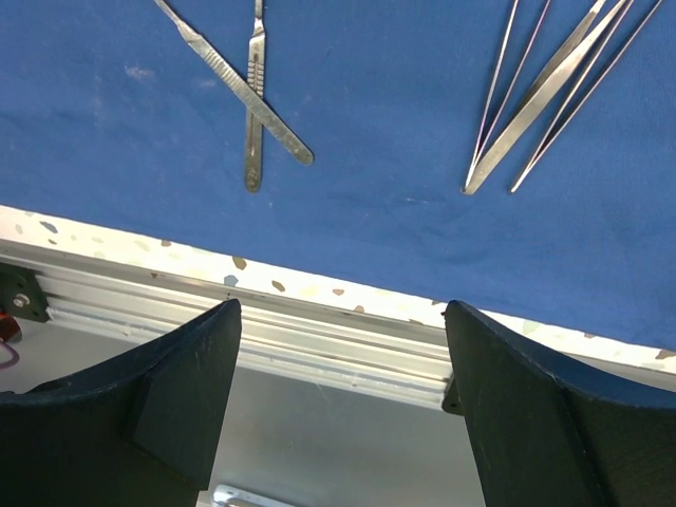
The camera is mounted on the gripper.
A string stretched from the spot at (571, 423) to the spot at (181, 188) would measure 287 millimetres.
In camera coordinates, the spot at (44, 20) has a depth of 237 millimetres.
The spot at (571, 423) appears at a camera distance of 66 millimetres.
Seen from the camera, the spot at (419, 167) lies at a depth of 248 millimetres.
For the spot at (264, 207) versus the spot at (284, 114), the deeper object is the spot at (264, 207).
